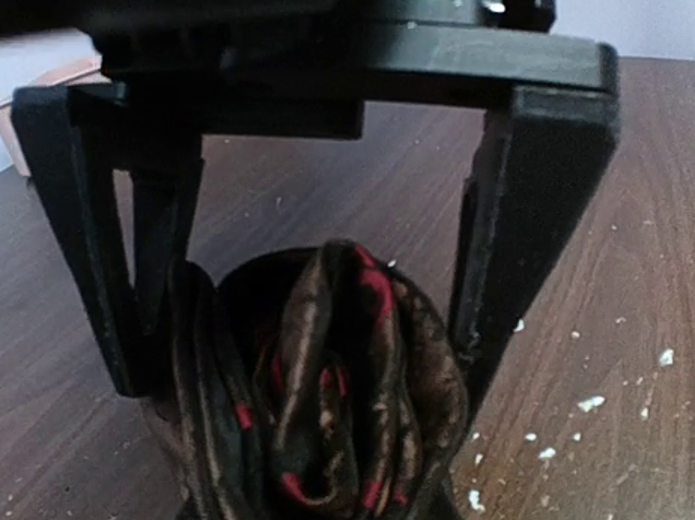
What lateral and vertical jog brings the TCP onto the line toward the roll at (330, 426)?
I'd say 0.002 metres right and 0.027 metres up.
